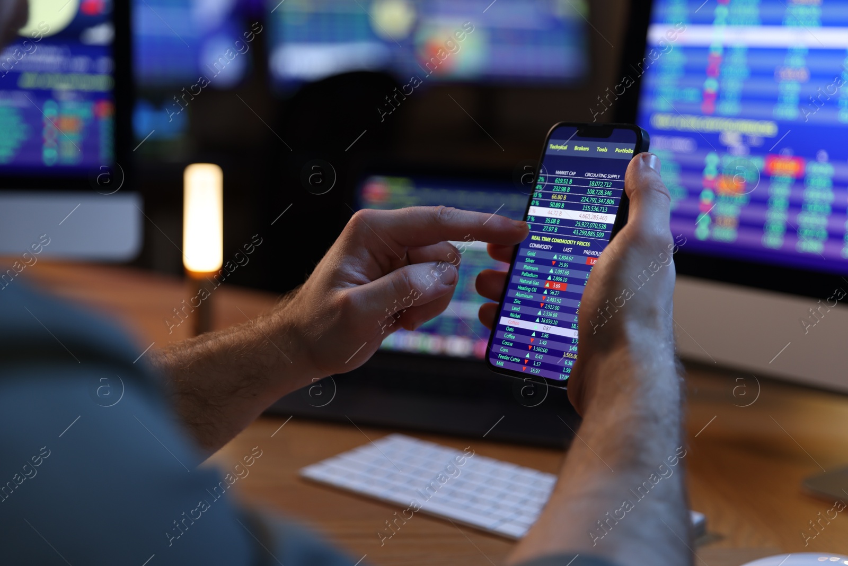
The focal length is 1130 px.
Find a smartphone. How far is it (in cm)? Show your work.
Position in the image: (562, 247)
Edges: (519, 377), (603, 124)
Apparent size = √((603 − 519)² + (377 − 124)²) = 267 px
Real size ≈ 14.9 cm
Distance from the camera = focal length × real size / apparent size = 1130 × 14.9 / 267 = 63.1 cm
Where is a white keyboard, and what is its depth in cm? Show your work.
Position in the image: (446, 482)
Edges: (303, 468), (700, 530)
Apparent size = √((700 − 303)² + (530 − 468)²) = 402 px
Real size ≈ 25.0 cm
Distance from the camera = focal length × real size / apparent size = 1130 × 25.0 / 402 = 70.3 cm
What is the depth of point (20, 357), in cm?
44.6
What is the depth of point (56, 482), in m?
0.446
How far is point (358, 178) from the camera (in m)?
0.903
